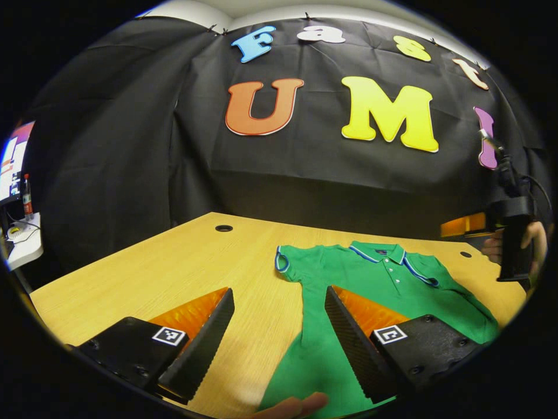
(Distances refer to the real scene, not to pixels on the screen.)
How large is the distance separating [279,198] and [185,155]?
1.460 ft

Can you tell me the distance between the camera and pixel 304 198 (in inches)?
23.43

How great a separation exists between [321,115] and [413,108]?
0.34 meters

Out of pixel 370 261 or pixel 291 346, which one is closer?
pixel 291 346

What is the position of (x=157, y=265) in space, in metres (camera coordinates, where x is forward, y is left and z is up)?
(0.282, 0.229, -0.115)

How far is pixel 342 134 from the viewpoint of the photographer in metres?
0.53

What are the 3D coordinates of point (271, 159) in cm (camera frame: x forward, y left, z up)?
(59.7, 2.5, 18.9)

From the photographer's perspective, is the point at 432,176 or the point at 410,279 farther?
the point at 432,176

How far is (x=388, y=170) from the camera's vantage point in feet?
1.62

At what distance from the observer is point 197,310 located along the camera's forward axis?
0.10m

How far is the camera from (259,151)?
0.60 meters

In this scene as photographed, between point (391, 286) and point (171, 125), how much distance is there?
941 mm

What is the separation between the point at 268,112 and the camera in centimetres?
58.3

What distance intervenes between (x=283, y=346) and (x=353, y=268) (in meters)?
0.24

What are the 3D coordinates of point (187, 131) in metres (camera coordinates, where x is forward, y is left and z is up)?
(0.630, 0.367, 0.358)

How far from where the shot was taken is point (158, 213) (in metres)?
0.68

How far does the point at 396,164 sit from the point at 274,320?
1.843ft

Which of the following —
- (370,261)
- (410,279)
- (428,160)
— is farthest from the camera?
(428,160)

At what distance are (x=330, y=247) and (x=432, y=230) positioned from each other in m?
0.42

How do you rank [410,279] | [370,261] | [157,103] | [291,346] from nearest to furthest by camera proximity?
[291,346] → [410,279] → [370,261] → [157,103]

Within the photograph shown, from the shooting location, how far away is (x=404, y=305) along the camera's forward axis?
0.21 meters

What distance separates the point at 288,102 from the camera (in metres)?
0.56
